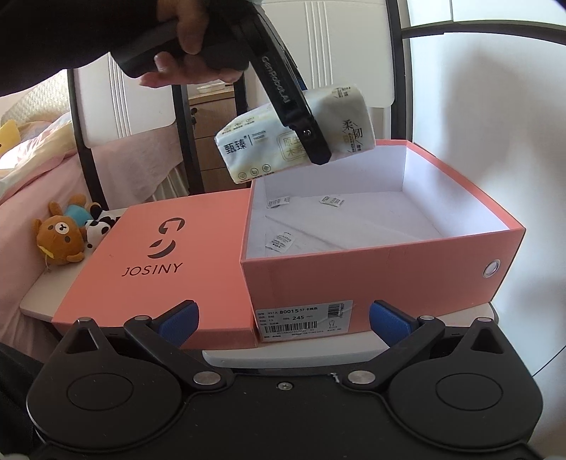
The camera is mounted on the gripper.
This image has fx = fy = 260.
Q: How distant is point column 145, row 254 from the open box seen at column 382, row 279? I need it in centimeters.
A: 33.0
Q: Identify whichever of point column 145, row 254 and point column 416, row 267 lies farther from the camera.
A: point column 145, row 254
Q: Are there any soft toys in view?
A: Yes, there are.
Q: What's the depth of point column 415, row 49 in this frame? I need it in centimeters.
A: 36.2
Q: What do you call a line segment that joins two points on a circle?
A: It is called a chord.
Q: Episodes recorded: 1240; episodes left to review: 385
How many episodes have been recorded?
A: 1240 episodes
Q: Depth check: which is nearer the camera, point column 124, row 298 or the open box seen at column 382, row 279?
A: open box seen at column 382, row 279
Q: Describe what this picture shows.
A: A hand-held gripper holds a pale wrapped package over an open pink box, with the box's lid lying beside it and a bed and some soft toys in the background.
